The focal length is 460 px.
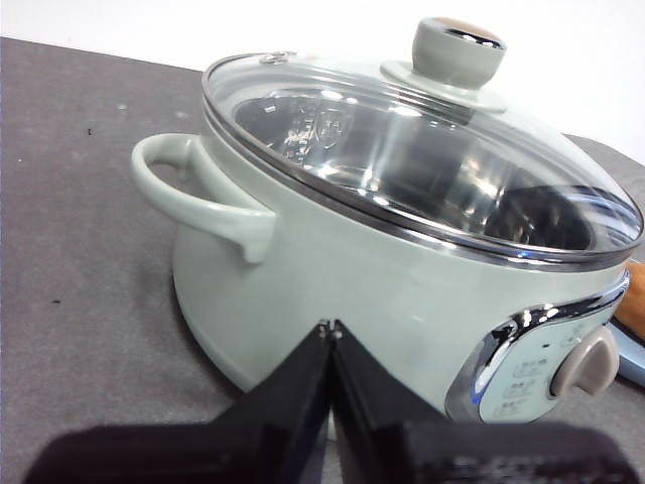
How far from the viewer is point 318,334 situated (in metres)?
0.118

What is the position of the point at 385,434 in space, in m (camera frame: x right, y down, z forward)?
(0.008, 0.027, 0.064)

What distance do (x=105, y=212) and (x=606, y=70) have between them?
38.51 inches

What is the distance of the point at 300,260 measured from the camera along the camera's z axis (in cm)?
18.6

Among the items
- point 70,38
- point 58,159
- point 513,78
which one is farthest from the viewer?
point 513,78

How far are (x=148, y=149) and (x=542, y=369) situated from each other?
198 mm

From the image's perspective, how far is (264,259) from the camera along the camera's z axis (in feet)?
0.640

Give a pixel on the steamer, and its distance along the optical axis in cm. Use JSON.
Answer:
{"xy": [333, 283], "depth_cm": 18.4}

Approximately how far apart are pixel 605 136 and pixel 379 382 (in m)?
1.141

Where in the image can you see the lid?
[423, 151]

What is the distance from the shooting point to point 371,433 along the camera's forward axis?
0.073m

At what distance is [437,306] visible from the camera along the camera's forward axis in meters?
0.179

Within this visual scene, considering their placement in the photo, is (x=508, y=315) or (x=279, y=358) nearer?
(x=508, y=315)

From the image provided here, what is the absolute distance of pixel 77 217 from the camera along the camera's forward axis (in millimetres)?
335

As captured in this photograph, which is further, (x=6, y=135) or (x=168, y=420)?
(x=6, y=135)

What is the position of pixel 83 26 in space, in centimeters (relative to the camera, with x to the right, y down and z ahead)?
(-33.7, -29.5, 62.8)

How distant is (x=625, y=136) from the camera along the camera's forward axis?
1.036 meters

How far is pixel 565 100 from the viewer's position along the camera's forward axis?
94.5cm

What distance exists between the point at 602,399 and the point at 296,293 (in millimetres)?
266
